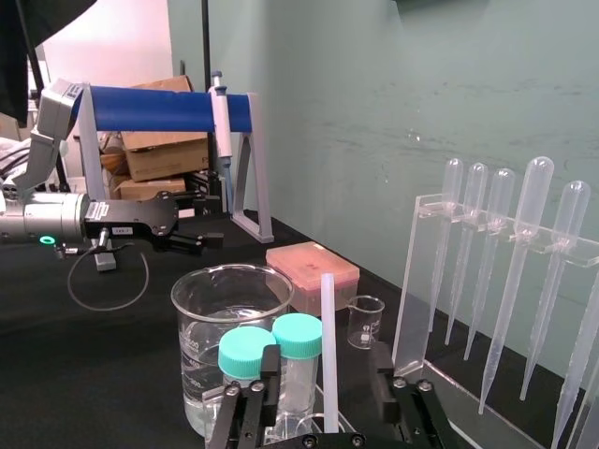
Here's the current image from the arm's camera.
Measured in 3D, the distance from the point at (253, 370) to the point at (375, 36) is 0.902 metres.
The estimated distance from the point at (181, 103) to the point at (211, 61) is 1.422 metres.
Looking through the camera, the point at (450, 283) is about 0.713 metres away.
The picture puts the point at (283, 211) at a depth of 1.424 metres.
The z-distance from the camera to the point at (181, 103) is 0.625 metres.
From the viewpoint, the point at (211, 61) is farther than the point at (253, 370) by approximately 1.658 metres.
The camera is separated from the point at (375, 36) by 0.891 metres.
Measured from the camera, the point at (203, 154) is 1.965 metres away.
